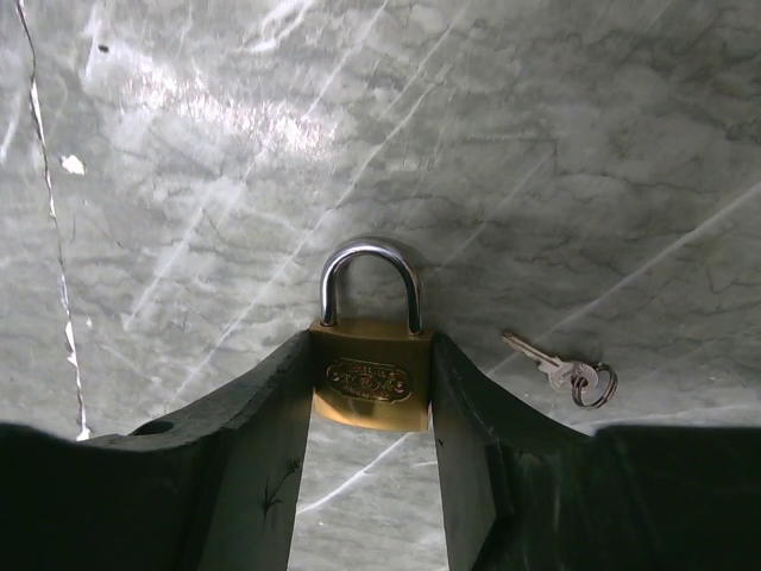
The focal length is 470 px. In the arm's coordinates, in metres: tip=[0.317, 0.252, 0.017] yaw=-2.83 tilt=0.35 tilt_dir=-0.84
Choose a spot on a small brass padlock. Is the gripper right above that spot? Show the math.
Small brass padlock: pixel (370, 378)
Spot straight below the gripper: (372, 341)
Gap right in the picture ≈ 0.002 m
Gap up in the picture ≈ -0.003 m
Picture right, in the arm's axes = (cos(yaw), sin(yaw)) = (cos(-2.83), sin(-2.83)) = (-0.952, -0.307)
Picture up, in the arm's axes = (-sin(yaw), cos(yaw)) = (0.307, -0.952)
Move = gap right × picture right + gap up × picture up = 0.002 × (-0.952, -0.307) + (-0.003) × (0.307, -0.952) = (-0.003, 0.002) m
New position = tip + move = (0.317, 0.252) + (-0.003, 0.002) = (0.314, 0.254) m
Length of the move = √((-0.003)² + 0.002²) = 0.004 m
Lined up (within 0.02 m)? 0.004 < 0.02, so yes
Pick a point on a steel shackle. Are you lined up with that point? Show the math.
Steel shackle: pixel (370, 248)
Spot straight below the gripper: (372, 341)
Gap right in the picture ≈ 0.000 m
Gap up in the picture ≈ 0.033 m
Picture right, in the arm's axes = (cos(yaw), sin(yaw)) = (cos(-2.83), sin(-2.83)) = (-0.952, -0.307)
Picture up, in the arm's axes = (-sin(yaw), cos(yaw)) = (0.307, -0.952)
Move = gap right × picture right + gap up × picture up = 0.000 × (-0.952, -0.307) + 0.033 × (0.307, -0.952) = (0.010, -0.031) m
New position = tip + move = (0.317, 0.252) + (0.010, -0.031) = (0.327, 0.221) m
Length of the move = √(0.010² + (-0.031)²) = 0.033 m
Lined up (within 0.02 m)? 0.033 ≥ 0.02, so no
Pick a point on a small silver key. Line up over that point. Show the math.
Small silver key: pixel (558, 368)
Spot straight below the gripper: (372, 341)
Gap right in the picture ≈ 0.060 m
Gap up in the picture ≈ -0.008 m
Picture right, in the arm's axes = (cos(yaw), sin(yaw)) = (cos(-2.83), sin(-2.83)) = (-0.952, -0.307)
Picture up, in the arm's axes = (-sin(yaw), cos(yaw)) = (0.307, -0.952)
Move = gap right × picture right + gap up × picture up = 0.060 × (-0.952, -0.307) + (-0.008) × (0.307, -0.952) = (-0.060, -0.011) m
New position = tip + move = (0.317, 0.252) + (-0.060, -0.011) = (0.257, 0.241) m
Length of the move = √((-0.060)² + (-0.011)²) = 0.061 m
Lined up already (within 0.02 m)? 0.061 ≥ 0.02, so no
